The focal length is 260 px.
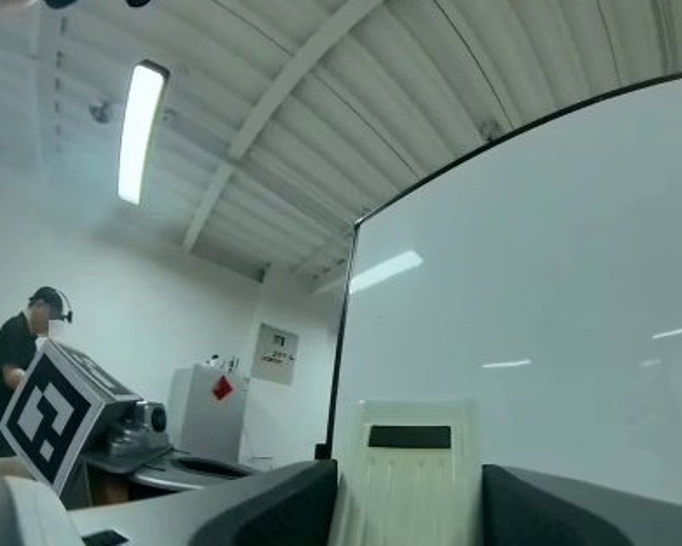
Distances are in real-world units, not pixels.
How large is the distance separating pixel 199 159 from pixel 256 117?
686 mm

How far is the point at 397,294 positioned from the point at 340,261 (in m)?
2.338

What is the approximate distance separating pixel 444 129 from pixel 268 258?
2.107 metres

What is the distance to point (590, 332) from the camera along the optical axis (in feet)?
0.633

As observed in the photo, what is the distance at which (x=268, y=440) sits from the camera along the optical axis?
219.8cm

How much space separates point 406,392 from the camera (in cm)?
35.6

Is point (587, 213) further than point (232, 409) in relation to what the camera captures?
No

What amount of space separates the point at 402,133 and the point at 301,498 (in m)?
1.816

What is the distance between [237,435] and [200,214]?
69.64 inches

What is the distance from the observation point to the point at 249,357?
2466mm

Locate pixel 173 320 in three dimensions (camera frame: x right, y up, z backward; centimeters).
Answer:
(-153.2, -35.7, -230.4)

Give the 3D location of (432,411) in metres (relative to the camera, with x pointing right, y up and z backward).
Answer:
(0.033, -0.053, -0.087)

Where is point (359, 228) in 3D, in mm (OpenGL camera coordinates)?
(45, 116, -702)

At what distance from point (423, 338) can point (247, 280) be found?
2778 millimetres

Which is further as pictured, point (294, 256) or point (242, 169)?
point (294, 256)

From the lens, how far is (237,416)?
1.875 meters

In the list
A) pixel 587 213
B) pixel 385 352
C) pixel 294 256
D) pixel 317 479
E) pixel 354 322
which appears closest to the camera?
pixel 317 479

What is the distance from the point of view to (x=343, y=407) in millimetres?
450

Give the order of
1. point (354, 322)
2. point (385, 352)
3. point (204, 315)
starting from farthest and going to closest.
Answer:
1. point (204, 315)
2. point (354, 322)
3. point (385, 352)

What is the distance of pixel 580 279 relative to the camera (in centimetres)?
22.8

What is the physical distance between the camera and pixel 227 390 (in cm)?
189.5

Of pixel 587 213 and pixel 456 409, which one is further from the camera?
pixel 587 213

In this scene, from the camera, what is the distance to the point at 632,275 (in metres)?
0.179
